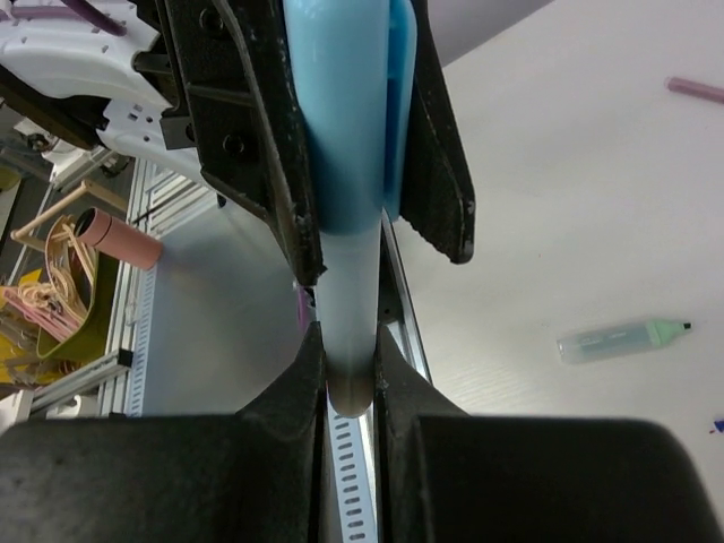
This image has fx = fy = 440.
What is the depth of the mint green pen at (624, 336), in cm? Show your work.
Actual span ≈ 2.5 cm
Opposite edges: (622, 324), (628, 353)
Span in the image = sqrt((628 - 622)^2 + (353 - 324)^2) = 30 px
Distance from the camera = focal length * actual span / span in the image = 440 * 2.5 / 30 = 36.7 cm
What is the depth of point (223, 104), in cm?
11.5
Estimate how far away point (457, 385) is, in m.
0.447
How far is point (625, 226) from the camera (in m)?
0.422
